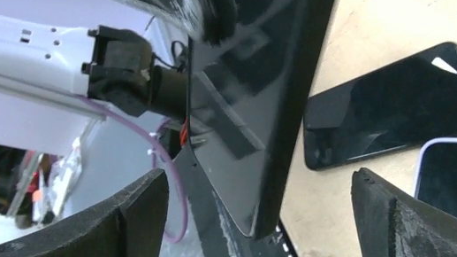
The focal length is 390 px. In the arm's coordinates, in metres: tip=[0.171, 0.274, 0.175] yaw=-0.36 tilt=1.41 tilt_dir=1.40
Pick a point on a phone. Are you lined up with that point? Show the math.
Phone: pixel (404, 105)
Spot straight below the gripper: (260, 174)
Offset right in the image ≈ -0.013 m, ignoring height (the point only appears right of the landing spot because of the viewpoint)
Offset up in the image ≈ 0.091 m
Image right, in the arm's axes = (cos(yaw), sin(yaw)) = (cos(-0.36), sin(-0.36)) = (0.936, -0.352)
Image up, in the arm's axes = (-sin(yaw), cos(yaw)) = (0.352, 0.936)
Move = offset right × image right + offset up × image up = -0.013 × (0.936, -0.352) + 0.091 × (0.352, 0.936) = (0.020, 0.090) m
New position = tip + move = (0.171, 0.274) + (0.020, 0.090) = (0.191, 0.364) m
Distance to move = √(0.020² + 0.090²) = 0.092 m
Lined up (within 0.02 m)? 0.092 ≥ 0.02, so no
